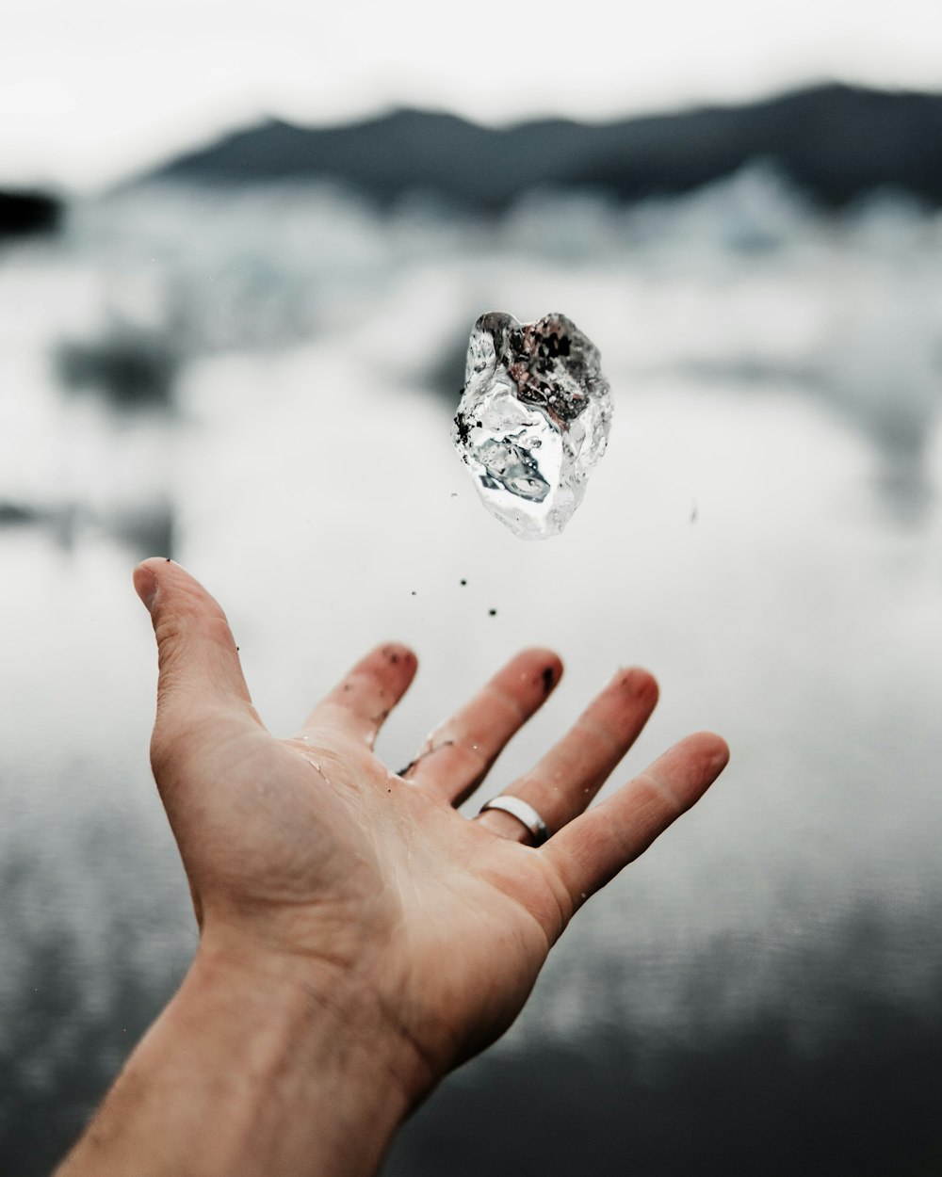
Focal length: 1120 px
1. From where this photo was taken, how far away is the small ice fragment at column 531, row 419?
~25.1 cm.
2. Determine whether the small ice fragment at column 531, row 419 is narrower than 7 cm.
Yes.
